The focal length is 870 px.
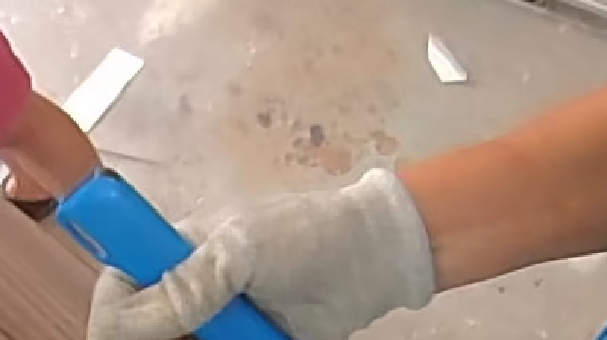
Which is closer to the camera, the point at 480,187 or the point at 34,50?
the point at 480,187

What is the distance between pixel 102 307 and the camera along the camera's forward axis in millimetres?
340

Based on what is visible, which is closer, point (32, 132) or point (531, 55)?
point (32, 132)

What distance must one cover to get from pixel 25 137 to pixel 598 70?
1.07 meters

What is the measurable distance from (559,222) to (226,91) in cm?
142.7

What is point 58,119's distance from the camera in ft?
4.09

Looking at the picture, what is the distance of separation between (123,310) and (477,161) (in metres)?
0.17

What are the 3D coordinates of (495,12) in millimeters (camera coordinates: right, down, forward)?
(391, -320, 1746)

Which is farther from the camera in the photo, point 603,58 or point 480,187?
point 603,58

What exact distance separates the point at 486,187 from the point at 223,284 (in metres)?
0.13

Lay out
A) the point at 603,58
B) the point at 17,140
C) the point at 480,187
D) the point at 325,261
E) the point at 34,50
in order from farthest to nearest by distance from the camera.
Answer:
1. the point at 34,50
2. the point at 603,58
3. the point at 17,140
4. the point at 480,187
5. the point at 325,261

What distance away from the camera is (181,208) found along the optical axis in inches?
66.99

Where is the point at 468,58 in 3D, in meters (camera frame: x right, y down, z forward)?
(0.329, -0.223, 1.716)

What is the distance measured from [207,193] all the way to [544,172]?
52.54 inches

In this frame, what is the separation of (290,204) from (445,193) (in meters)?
0.07

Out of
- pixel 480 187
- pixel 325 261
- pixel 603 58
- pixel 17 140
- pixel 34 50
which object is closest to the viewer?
pixel 325 261

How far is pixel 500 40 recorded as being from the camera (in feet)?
5.65

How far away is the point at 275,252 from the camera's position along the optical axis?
0.34m

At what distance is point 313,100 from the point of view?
173.7cm

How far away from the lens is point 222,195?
5.594ft

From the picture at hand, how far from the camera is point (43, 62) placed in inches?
77.59

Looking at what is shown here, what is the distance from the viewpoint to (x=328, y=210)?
1.171ft

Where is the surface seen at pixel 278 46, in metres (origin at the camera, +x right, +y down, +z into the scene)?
(-0.051, -0.255, 1.786)
